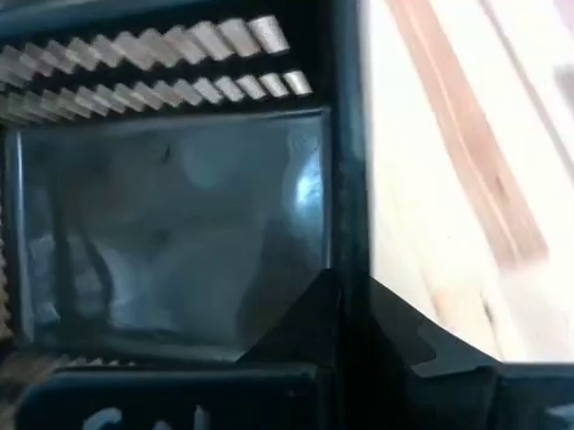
<question>Between the point at (473, 200) and the point at (480, 82), what's the distance, in cm? No need to be exact.</question>
<answer>~10 cm</answer>
<question>Is the point at (478, 110) set back farther from the camera than the point at (570, 294)? Reply YES or NO.</question>
<answer>YES</answer>
<question>dist the point at (536, 67) to the point at (466, 196), in cm? No need to be exact.</question>
<answer>~12 cm</answer>
<question>how far between the point at (570, 294) and the point at (478, 110)
Report lengths in cm. No need to be exact.</question>
<answer>~15 cm</answer>
<question>Quick one: depth of the point at (536, 234), in cm? No need to be exact.</question>
<answer>~27 cm</answer>
<question>Is the point at (480, 82) nearer than 15 cm to the camera or not? Reply YES or NO.</question>
<answer>NO</answer>
